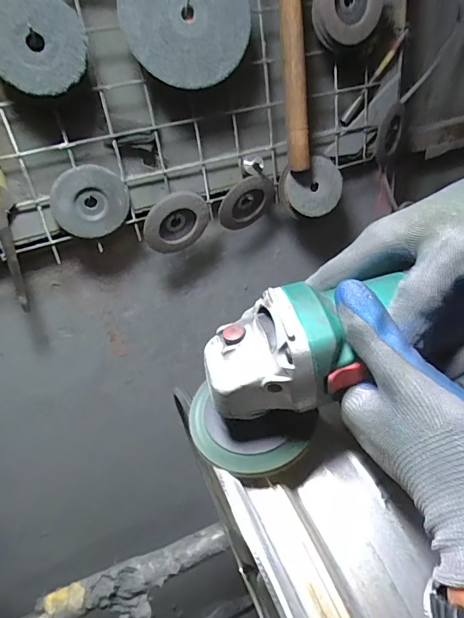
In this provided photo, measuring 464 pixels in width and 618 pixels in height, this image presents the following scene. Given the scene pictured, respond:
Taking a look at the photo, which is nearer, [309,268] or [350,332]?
[350,332]

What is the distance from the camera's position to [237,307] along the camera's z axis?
2.496 feet

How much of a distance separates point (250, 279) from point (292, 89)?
32.3 cm

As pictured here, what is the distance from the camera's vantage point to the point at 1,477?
0.700 meters

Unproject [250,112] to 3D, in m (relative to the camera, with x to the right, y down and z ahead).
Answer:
(0.025, -0.266, 0.546)

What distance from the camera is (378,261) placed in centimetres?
28.7

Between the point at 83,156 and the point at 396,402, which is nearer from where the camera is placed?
the point at 396,402

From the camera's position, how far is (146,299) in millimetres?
671

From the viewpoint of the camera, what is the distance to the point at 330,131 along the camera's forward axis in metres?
0.605

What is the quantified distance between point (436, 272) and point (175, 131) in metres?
0.403

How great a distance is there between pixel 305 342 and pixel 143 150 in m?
0.379

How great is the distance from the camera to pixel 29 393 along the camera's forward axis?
652 millimetres

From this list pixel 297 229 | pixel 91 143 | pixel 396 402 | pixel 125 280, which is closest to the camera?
pixel 396 402

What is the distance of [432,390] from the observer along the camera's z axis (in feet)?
0.721

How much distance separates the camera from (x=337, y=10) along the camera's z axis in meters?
0.488

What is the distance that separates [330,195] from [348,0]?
0.797 feet

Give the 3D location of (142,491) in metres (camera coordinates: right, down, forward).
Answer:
(-0.168, 0.342, 0.809)

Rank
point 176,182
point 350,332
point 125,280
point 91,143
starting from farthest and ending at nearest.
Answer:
point 125,280 → point 176,182 → point 91,143 → point 350,332

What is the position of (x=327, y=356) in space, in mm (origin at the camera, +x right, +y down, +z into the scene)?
(58, 29, 256)

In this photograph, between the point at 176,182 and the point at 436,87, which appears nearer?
the point at 176,182

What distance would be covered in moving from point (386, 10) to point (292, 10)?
0.555ft

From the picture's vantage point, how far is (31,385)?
25.50 inches

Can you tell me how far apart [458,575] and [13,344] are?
59.9 centimetres
